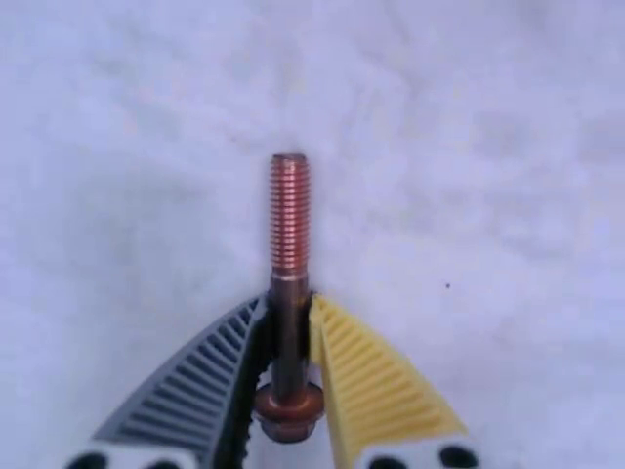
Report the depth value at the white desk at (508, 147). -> Roughly 102 mm
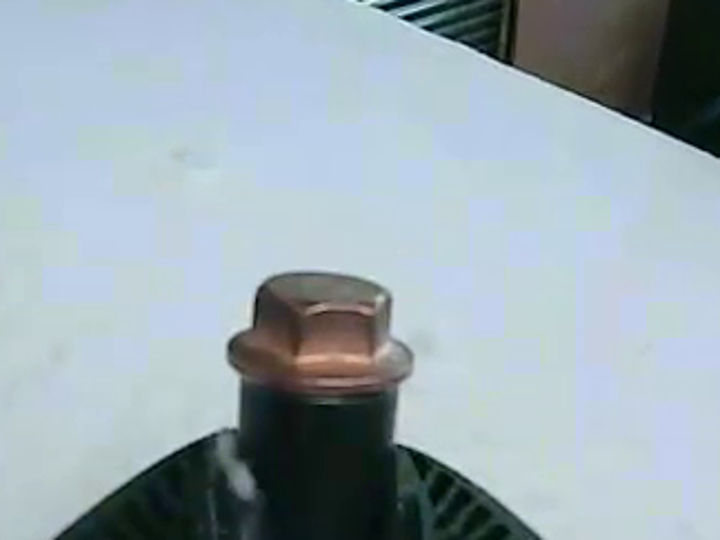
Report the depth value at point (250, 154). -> Roughly 420 mm
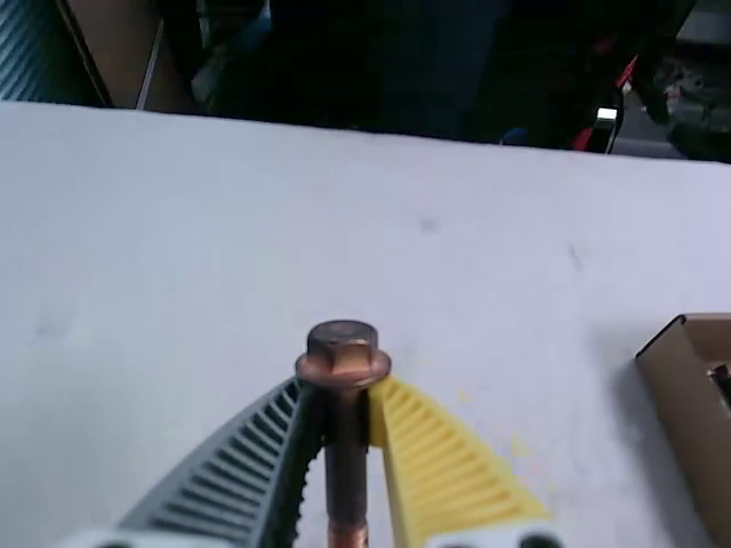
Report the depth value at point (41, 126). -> Roughly 388 mm
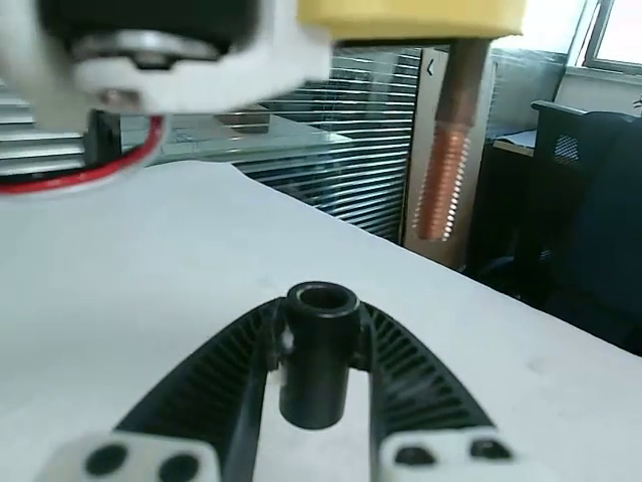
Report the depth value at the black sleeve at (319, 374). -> Roughly 122 mm
